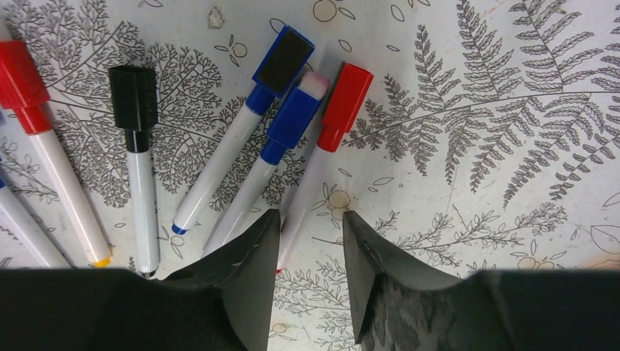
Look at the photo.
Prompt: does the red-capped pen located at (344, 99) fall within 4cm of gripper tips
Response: No.

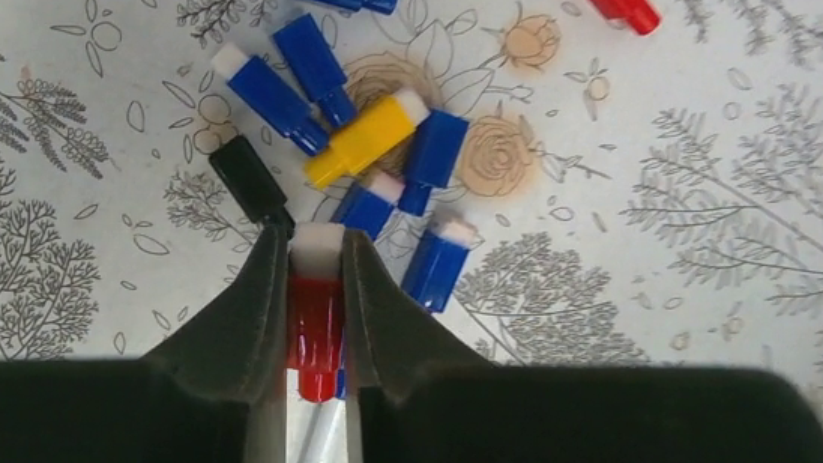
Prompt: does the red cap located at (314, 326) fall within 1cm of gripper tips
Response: No.

